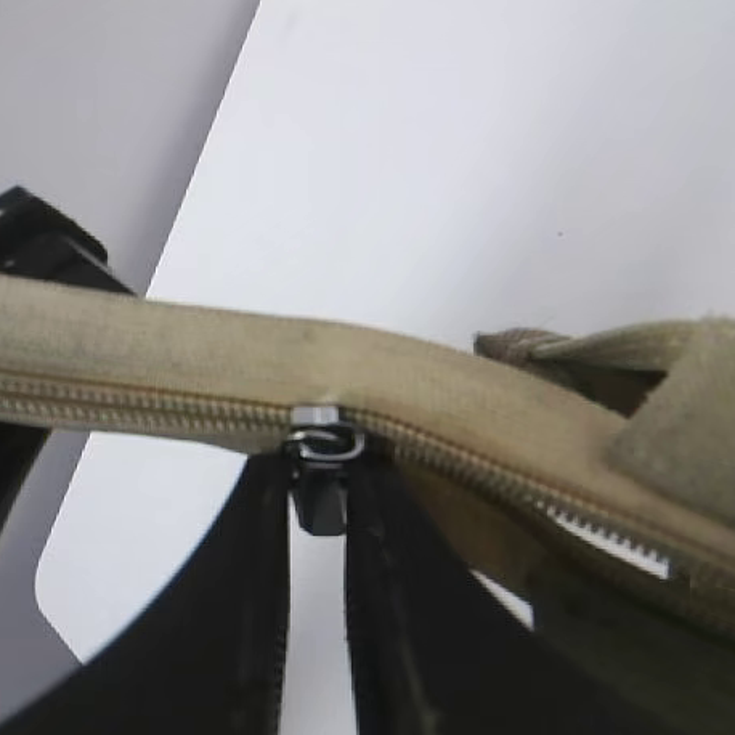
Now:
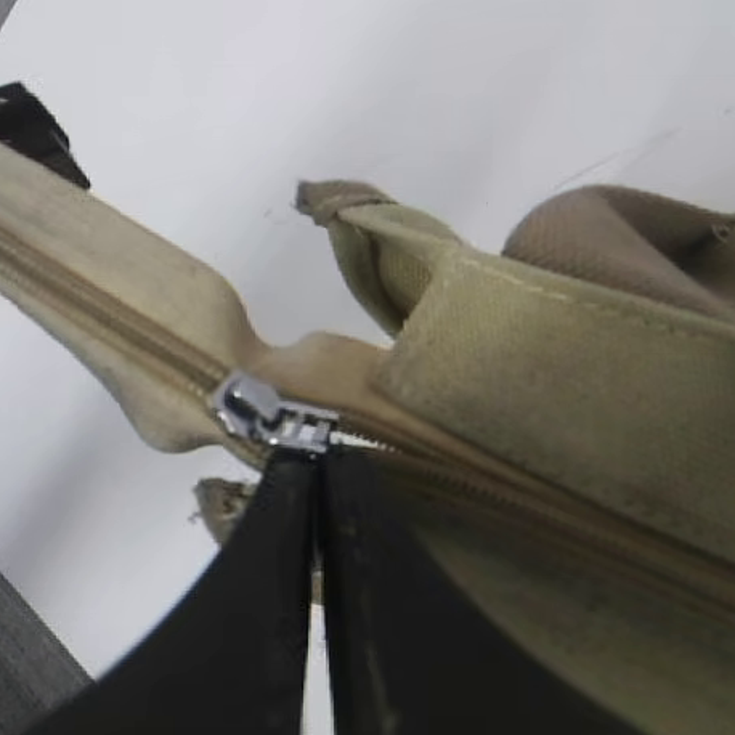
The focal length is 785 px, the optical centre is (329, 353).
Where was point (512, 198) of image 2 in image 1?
[730, 281]
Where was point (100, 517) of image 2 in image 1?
[304, 724]
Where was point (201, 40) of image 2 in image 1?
[339, 191]
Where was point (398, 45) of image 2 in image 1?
[549, 145]
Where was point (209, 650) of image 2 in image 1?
on the gripper
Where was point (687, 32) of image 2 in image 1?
out of view
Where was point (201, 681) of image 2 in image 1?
on the gripper
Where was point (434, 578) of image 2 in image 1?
on the gripper
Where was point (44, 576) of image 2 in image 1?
out of view
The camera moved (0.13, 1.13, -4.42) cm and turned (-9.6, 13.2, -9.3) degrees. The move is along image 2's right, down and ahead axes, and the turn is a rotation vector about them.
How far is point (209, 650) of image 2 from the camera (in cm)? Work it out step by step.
In image 1: it moves with the camera, so can't triangulate
Depth ≈ 7.0 cm
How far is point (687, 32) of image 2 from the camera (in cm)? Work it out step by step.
In image 1: out of view, so can't triangulate
Depth ≈ 33.3 cm
